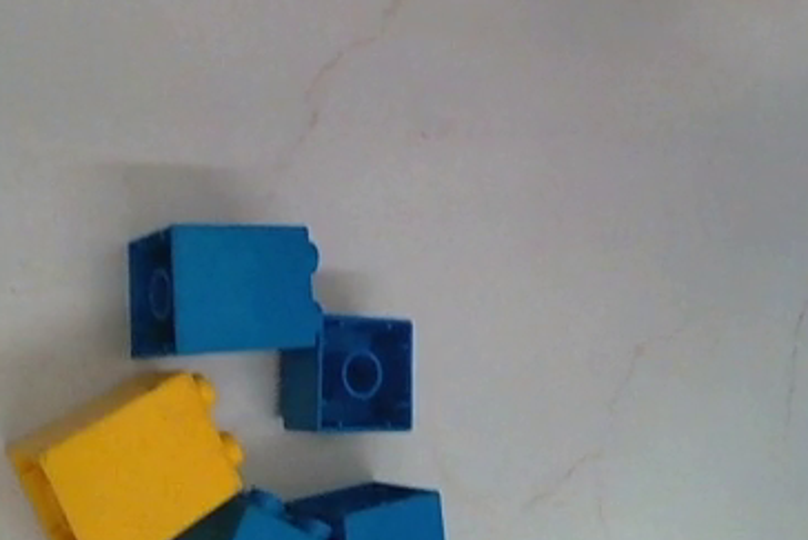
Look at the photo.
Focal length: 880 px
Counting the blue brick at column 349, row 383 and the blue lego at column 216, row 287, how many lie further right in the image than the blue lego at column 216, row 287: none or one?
One.
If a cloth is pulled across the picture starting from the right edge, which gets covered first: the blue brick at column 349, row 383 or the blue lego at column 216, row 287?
The blue brick.
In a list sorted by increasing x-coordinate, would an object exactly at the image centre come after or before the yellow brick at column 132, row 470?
After.
